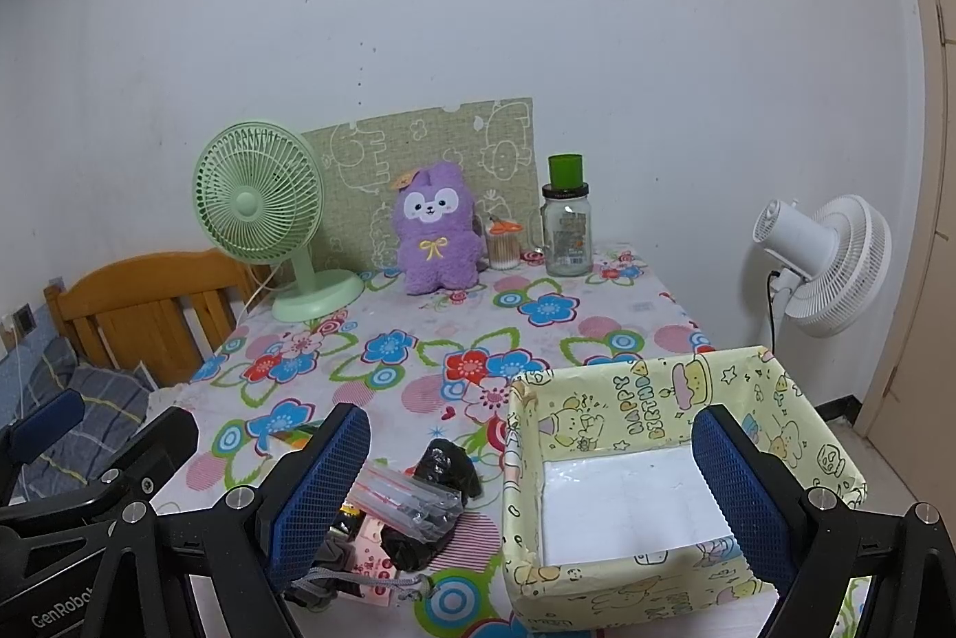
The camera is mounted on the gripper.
In a pixel editor, which arrow, right or left, would you hold to drag a marker placed on the green desk fan located at <256, 178> over to the white fan located at <836, 252>?
=> right
Splitting the picture with one vertical line so the purple plush toy and the green desk fan located at <256, 178> land on different sides, which side gets the green desk fan located at <256, 178>: right or left?
=> left
Sweeping across the picture rightward, which of the white fan located at <836, 252> or the purple plush toy gets touched last?
=> the white fan
